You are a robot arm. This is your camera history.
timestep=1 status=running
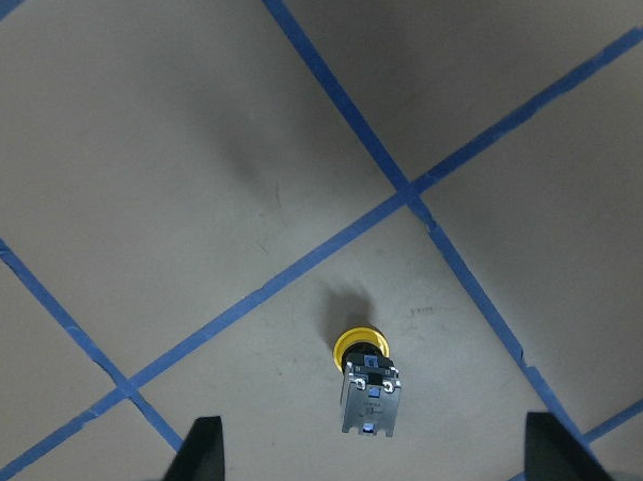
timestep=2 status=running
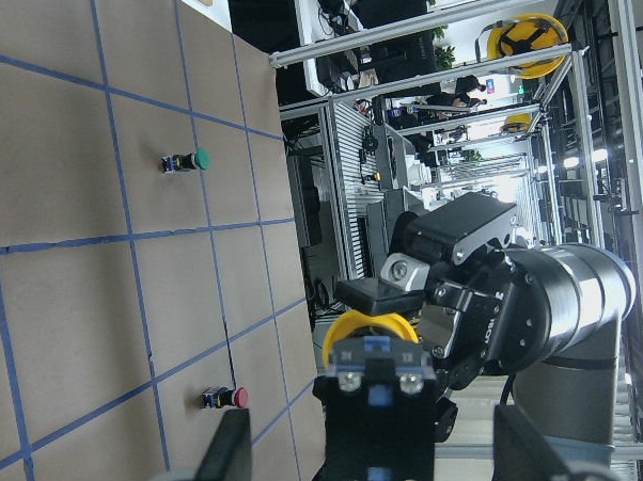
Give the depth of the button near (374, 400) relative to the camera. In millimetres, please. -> 210 millimeters
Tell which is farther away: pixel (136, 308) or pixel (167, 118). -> pixel (167, 118)
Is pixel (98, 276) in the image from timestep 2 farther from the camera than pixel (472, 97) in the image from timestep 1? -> yes
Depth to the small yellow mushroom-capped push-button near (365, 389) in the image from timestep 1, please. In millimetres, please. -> 278 millimeters
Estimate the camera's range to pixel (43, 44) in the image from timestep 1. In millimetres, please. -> 310 millimeters
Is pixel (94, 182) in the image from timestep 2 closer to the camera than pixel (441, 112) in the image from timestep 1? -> no
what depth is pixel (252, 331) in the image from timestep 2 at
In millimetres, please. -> 1154 millimeters
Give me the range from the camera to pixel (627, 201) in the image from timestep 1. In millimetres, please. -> 334 millimeters
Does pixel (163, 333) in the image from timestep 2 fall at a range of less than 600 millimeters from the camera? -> no
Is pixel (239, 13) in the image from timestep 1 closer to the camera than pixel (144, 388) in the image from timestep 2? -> yes
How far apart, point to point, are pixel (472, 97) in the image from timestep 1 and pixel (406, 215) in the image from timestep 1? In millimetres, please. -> 87 millimeters
